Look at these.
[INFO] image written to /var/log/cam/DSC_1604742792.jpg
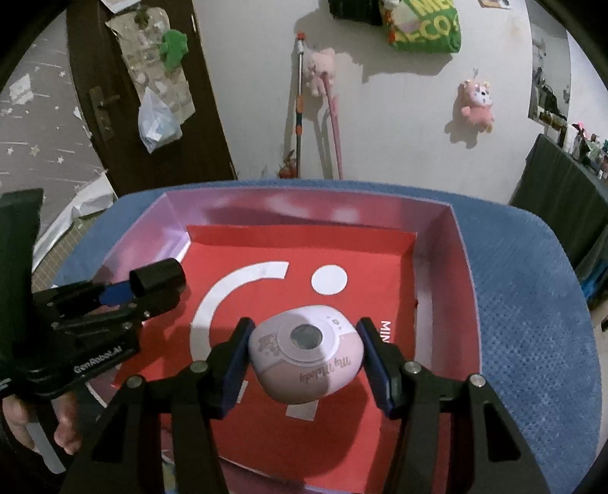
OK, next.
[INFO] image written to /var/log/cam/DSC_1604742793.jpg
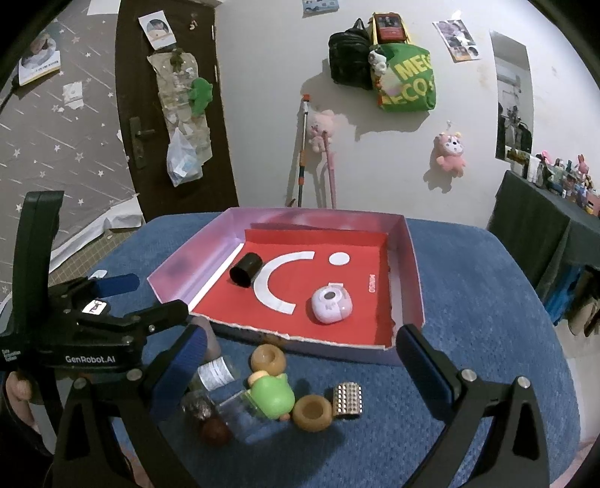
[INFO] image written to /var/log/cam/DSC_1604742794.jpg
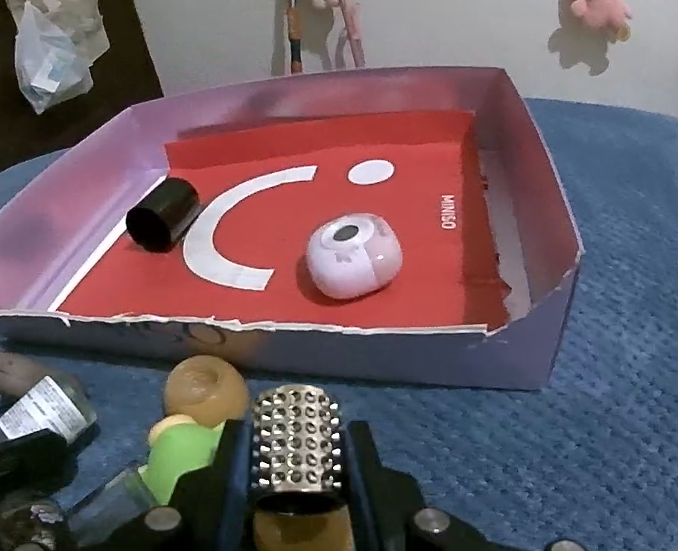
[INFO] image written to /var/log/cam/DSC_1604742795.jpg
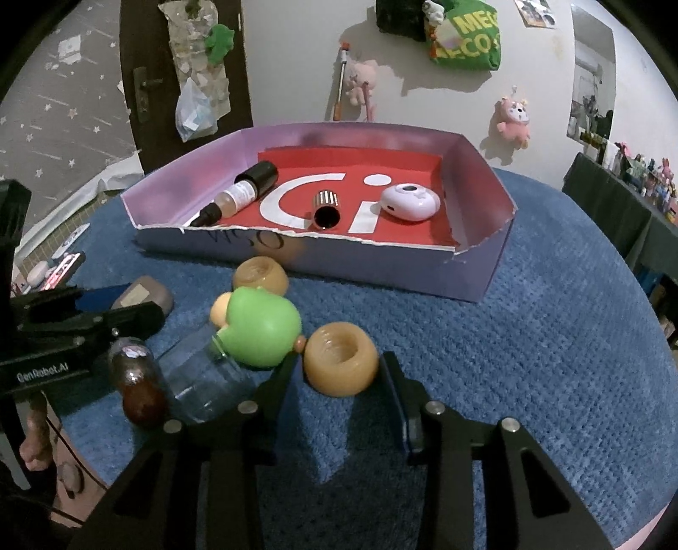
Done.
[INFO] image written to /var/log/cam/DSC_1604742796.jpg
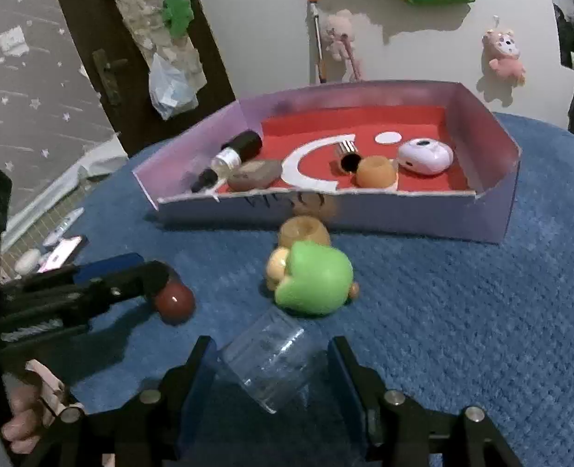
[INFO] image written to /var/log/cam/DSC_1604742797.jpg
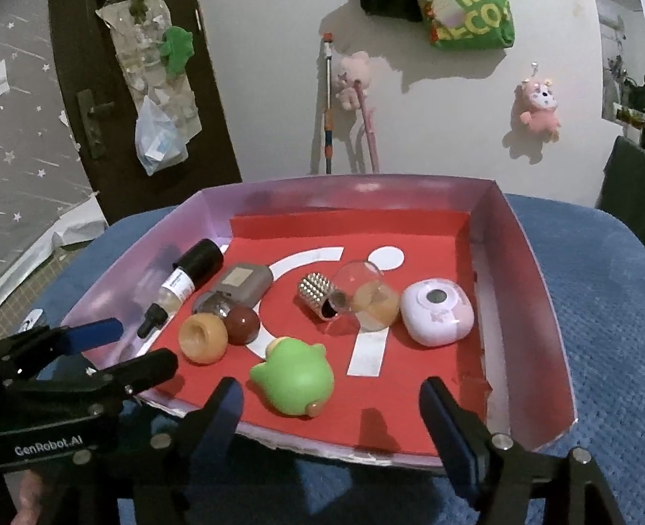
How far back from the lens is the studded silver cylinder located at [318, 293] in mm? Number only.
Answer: 211
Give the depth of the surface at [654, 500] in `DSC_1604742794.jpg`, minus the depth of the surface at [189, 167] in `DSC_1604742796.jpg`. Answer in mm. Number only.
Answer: -196
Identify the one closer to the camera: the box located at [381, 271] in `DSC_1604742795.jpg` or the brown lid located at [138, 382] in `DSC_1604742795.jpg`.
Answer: brown lid
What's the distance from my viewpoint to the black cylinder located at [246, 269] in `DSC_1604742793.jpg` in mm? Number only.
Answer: 314
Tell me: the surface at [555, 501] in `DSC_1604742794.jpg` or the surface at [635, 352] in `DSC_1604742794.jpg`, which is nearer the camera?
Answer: surface at [555, 501] in `DSC_1604742794.jpg`
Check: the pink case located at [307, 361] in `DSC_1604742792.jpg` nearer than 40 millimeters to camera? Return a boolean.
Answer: False
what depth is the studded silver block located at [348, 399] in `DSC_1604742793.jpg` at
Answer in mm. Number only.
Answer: 163
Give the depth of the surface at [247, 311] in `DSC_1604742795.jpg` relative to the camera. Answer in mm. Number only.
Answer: 113
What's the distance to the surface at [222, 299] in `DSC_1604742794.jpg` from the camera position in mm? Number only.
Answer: 237
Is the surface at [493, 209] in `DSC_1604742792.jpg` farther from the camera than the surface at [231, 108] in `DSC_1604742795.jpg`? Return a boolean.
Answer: False
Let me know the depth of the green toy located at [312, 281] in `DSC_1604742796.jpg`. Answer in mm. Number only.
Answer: 139
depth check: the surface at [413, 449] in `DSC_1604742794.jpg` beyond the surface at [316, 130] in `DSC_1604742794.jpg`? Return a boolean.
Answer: False
